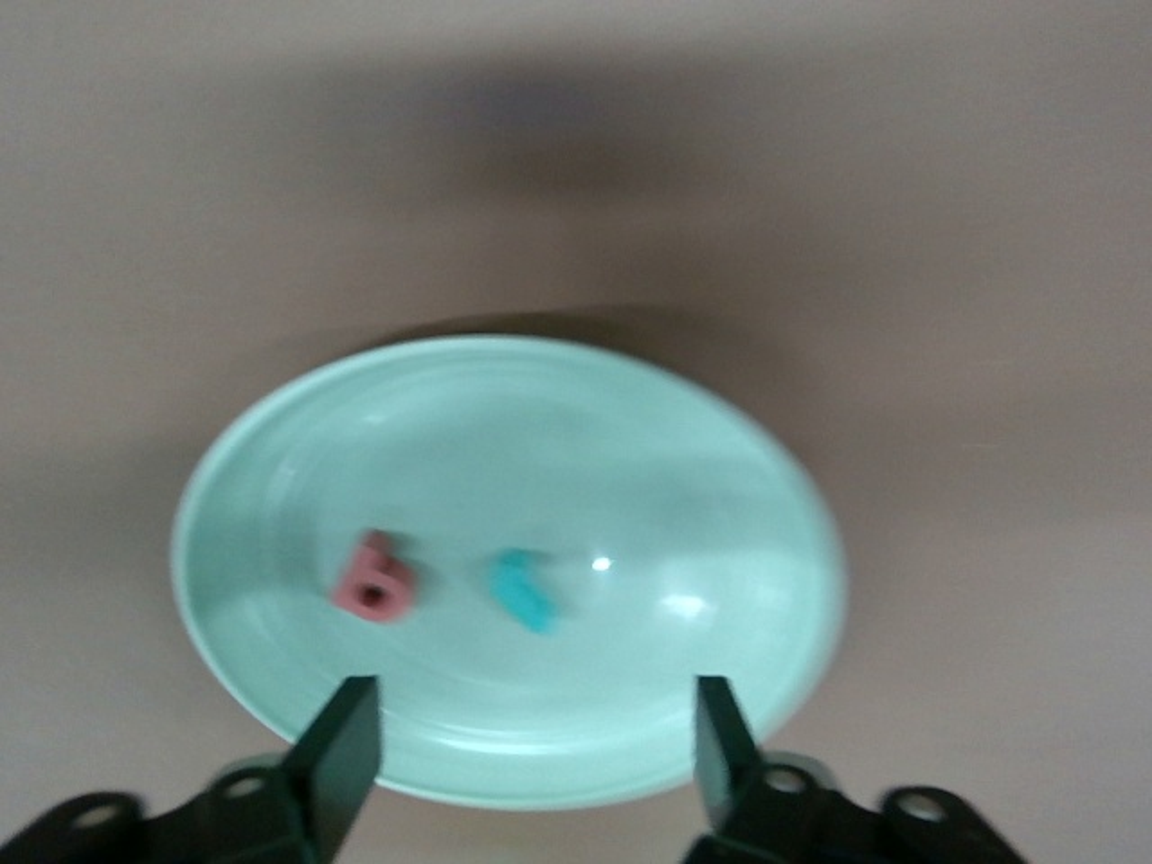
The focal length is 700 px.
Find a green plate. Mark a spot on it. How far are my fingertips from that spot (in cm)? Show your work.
Where the fingertips would meet: at (537, 703), depth ≈ 16.4 cm
Green plate: at (542, 432), depth ≈ 20.4 cm
Ahead = object depth − fingertip depth = 20.4 − 16.4 = 4.0 cm
Right of the fingertips ≈ -0.1 cm
Down from the fingertips ≈ -6.4 cm
Total distance = √(ahead² + right² + down²) = √(4.0² + (-0.1)² + (-6.4)²) = 7.5 cm
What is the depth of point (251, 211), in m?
0.175
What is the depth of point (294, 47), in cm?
15.6
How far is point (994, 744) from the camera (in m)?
0.299
